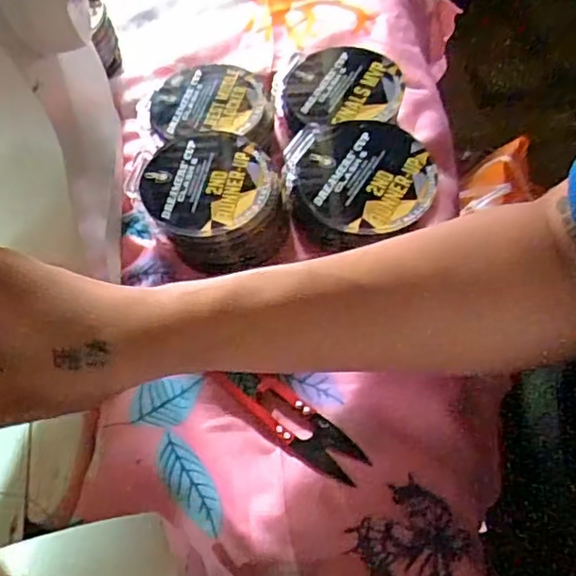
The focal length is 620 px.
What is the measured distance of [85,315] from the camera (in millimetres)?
222

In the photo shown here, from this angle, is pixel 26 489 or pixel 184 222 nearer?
pixel 26 489

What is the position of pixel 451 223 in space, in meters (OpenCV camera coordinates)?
(0.080, -0.032, 0.309)

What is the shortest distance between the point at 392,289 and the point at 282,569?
13.6 centimetres

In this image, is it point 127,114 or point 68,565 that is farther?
point 127,114

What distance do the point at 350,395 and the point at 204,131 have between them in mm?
184

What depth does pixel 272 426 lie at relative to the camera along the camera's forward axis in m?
0.314

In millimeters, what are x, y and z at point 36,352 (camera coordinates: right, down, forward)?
(-88, 22, 211)

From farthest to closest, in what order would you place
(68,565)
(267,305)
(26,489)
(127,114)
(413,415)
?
(127,114)
(413,415)
(26,489)
(267,305)
(68,565)

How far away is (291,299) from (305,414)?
83 millimetres

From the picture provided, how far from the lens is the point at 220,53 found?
0.478 metres

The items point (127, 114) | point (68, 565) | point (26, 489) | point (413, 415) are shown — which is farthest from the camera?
point (127, 114)

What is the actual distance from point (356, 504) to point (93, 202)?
22.2 cm

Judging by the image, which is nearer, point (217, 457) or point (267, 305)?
point (267, 305)

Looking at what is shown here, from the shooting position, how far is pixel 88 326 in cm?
22.1

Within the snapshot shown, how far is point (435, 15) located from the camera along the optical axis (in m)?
0.569

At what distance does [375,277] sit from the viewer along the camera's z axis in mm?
281

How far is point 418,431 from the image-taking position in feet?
1.028

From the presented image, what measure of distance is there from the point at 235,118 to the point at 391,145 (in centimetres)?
9.9

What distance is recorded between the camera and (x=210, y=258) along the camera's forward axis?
35.5cm

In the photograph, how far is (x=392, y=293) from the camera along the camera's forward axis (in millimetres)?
277

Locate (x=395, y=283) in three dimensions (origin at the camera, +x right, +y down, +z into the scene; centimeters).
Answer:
(4.8, -0.2, 27.9)

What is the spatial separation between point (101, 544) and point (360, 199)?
0.216m
